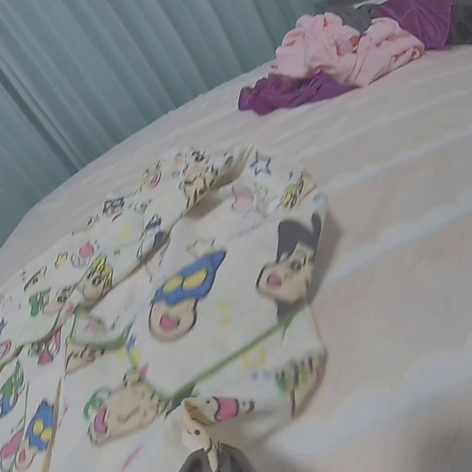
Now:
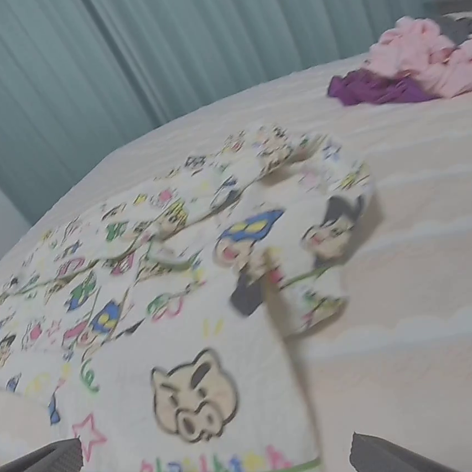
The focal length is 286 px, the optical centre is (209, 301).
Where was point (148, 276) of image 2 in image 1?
[79, 366]
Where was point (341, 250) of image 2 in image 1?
[306, 288]
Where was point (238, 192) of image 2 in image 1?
[165, 233]
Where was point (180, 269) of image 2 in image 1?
[114, 349]
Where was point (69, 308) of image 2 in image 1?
[1, 412]
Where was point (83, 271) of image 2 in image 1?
[10, 361]
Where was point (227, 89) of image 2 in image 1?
[136, 123]
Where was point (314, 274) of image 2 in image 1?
[280, 328]
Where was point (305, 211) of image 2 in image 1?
[251, 247]
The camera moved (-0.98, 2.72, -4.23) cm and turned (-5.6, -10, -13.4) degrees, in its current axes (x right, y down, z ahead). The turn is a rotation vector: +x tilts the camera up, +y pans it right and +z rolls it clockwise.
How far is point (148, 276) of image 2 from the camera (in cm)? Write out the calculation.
Match in image 1: (79, 366)
Lens distortion: too large to triangulate
Estimated depth ≈ 23.8 cm
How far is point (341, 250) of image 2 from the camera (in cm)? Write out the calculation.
Match in image 1: (306, 288)
Lens distortion: too large to triangulate
Estimated depth ≈ 17.2 cm
